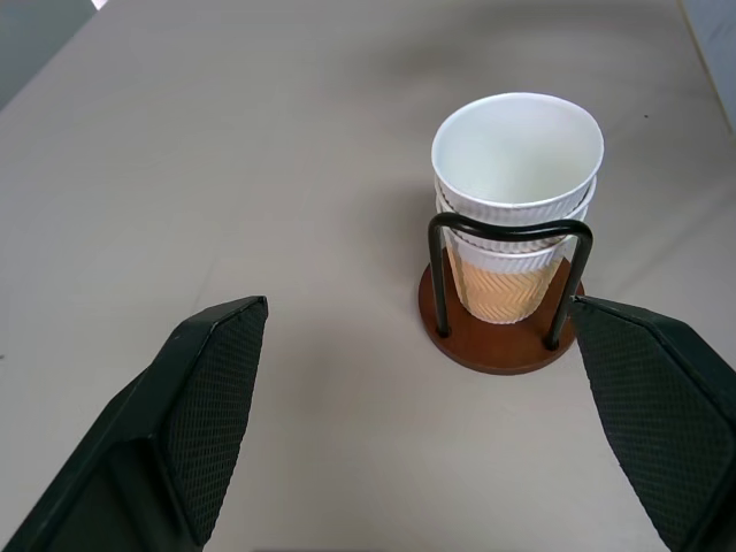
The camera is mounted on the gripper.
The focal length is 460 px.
Say the tan paper cup at (501,286) is blown rightward. Does it drift toward the middle or the edge of the image?
=> the edge
Placing a thin print of this photo face up on a lightbox and looking down, which side would the top cup at (518,155) appear on: left or right?
=> right
To spot the top cup at (518,155) near the end of an edge-to-edge sweep of the photo, should the sweep begin at the right or left edge?
=> left
